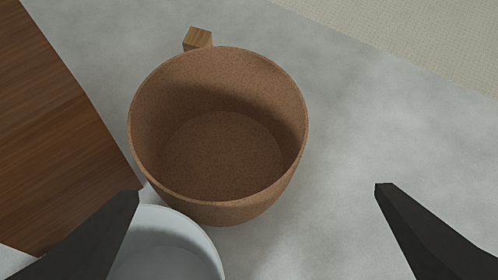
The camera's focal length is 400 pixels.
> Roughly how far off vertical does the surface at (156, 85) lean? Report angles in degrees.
1 deg
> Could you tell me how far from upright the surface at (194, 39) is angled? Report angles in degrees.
90 deg
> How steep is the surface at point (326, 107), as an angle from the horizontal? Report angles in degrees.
0 deg
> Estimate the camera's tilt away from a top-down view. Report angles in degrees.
26 deg
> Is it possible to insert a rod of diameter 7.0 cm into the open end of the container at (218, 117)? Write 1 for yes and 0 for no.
1
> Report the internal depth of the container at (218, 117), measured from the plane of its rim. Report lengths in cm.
6.7 cm
